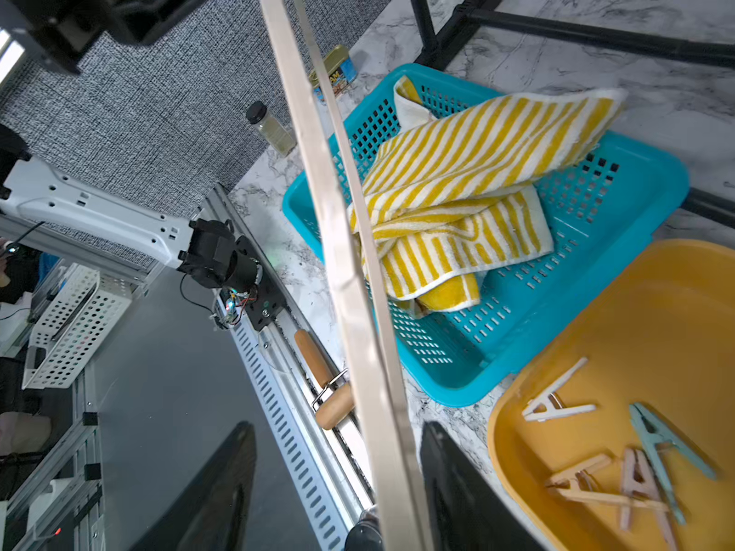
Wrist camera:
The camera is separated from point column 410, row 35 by 61.8 cm.
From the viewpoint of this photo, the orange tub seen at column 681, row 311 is 30.8 cm away.
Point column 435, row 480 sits 8.3 cm from the camera.
